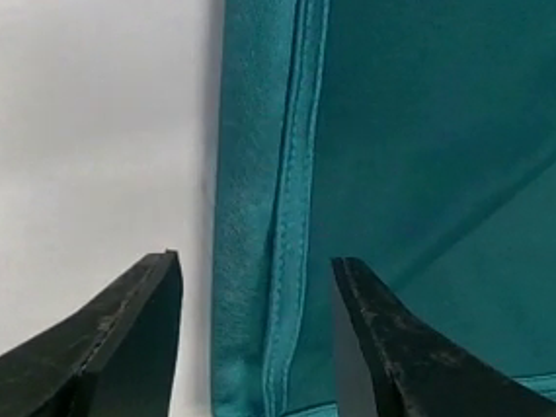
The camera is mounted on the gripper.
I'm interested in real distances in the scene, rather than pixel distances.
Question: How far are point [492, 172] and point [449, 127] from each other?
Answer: Roughly 2.0 centimeters in a straight line.

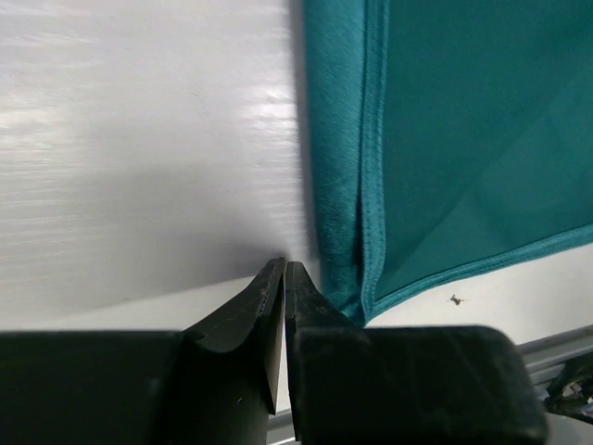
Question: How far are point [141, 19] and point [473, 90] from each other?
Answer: Roughly 11.2 centimeters in a straight line.

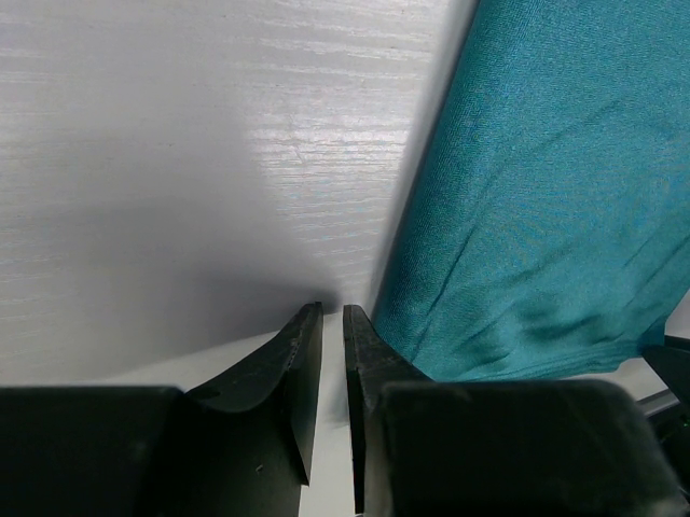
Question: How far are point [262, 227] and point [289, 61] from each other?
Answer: Roughly 4.5 centimeters in a straight line.

